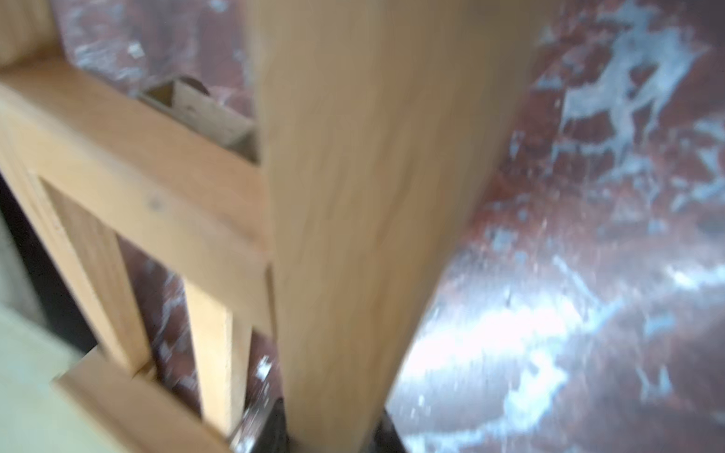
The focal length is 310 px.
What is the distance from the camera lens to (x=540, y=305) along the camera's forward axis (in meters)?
0.114

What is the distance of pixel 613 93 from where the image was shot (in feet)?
0.295

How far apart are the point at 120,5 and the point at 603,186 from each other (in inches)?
7.70

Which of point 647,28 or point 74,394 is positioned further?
point 74,394

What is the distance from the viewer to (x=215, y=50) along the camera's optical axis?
0.122m

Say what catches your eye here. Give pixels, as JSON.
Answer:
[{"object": "easel", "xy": [373, 193]}]

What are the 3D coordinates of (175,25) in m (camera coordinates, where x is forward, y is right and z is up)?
(0.124, -0.079, 0.078)

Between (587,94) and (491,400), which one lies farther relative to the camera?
(491,400)

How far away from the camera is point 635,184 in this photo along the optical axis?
0.312 ft

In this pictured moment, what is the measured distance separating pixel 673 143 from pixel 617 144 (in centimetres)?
1.1

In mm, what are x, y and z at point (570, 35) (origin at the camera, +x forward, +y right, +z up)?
(89, 52, 46)

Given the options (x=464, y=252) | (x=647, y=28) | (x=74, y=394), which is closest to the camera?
(x=647, y=28)

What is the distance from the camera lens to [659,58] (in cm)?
8.5

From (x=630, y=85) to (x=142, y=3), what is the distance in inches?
6.87

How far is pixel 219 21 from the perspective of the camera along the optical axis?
0.384 feet

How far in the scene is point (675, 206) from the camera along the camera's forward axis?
94mm

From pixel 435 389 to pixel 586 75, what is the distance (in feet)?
0.386

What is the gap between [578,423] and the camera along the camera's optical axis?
0.406ft
